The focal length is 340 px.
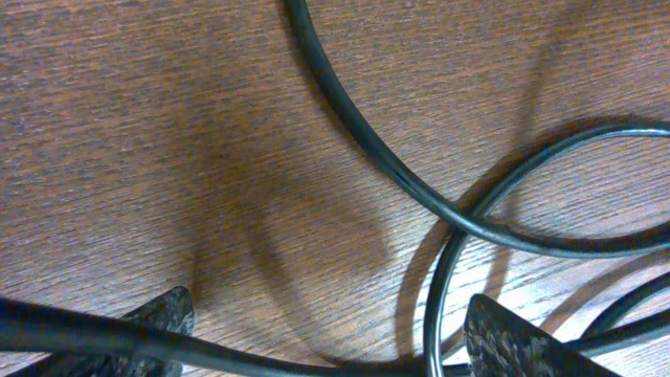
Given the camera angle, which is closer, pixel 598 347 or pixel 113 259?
pixel 113 259

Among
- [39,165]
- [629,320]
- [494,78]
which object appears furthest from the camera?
[629,320]

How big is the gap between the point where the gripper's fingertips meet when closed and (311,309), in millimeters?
21

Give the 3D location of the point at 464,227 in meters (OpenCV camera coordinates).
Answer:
(0.044, 0.013, 0.117)

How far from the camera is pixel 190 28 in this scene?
0.097 meters

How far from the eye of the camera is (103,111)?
0.094m

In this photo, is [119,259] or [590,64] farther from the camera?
[590,64]

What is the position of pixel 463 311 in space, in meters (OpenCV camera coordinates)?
(0.047, 0.046, 0.126)

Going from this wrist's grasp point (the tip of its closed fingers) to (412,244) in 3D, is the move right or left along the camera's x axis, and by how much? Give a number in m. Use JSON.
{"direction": "right", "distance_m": 0.028}

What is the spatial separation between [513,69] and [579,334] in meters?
0.111

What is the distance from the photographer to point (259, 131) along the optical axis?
0.341 ft

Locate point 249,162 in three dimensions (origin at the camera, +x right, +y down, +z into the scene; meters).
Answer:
(-0.026, -0.008, 0.104)

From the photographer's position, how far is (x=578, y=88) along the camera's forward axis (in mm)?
126

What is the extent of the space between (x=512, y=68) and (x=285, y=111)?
0.268ft

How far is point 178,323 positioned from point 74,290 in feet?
0.126

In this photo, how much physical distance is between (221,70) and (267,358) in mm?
92

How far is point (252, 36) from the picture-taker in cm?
10.0

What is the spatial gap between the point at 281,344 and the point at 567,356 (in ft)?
0.270

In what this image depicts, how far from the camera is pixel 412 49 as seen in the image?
11.1 cm

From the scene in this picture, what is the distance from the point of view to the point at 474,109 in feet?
0.387

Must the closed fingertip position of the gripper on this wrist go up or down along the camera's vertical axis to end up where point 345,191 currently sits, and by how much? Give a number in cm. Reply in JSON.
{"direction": "up", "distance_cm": 3.3}

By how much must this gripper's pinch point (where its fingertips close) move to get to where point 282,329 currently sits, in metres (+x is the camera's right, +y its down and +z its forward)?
(-0.017, 0.013, 0.017)

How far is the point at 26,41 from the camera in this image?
3.50 inches

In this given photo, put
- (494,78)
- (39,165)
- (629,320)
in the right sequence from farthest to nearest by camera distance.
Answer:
1. (629,320)
2. (494,78)
3. (39,165)

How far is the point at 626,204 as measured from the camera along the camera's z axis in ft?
0.449

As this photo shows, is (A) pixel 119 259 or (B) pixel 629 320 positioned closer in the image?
(A) pixel 119 259
